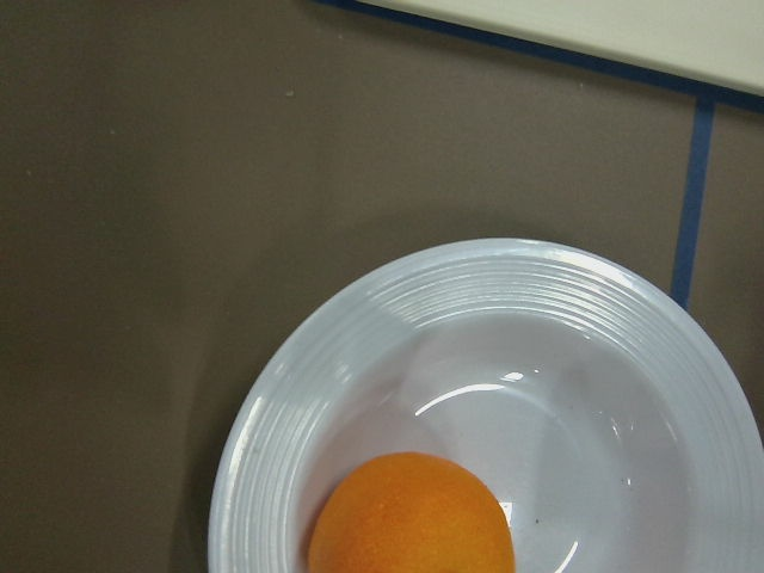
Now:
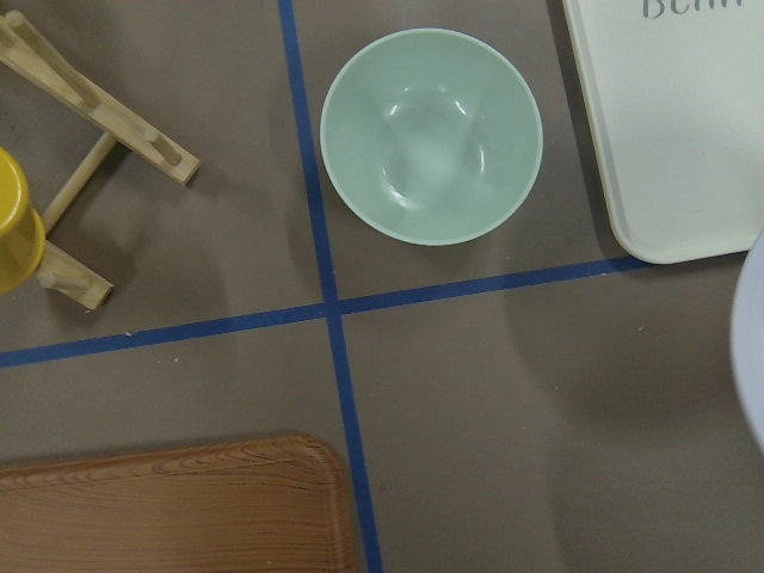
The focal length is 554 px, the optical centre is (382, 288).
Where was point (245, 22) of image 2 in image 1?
out of view
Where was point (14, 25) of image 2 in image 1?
out of view
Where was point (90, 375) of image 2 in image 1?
out of view
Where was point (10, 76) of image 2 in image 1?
out of view
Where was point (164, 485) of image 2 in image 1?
out of view
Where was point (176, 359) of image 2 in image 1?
out of view
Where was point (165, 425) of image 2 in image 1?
out of view
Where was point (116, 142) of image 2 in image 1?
out of view
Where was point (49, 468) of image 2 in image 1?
out of view
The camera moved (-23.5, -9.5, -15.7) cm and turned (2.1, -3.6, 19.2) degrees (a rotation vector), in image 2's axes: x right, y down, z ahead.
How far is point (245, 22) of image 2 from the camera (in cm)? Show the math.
Same point in image 1: out of view, so can't triangulate
Estimated depth ≈ 39.4 cm
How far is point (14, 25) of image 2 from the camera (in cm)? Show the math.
Same point in image 1: out of view, so can't triangulate
Estimated depth ≈ 26.5 cm
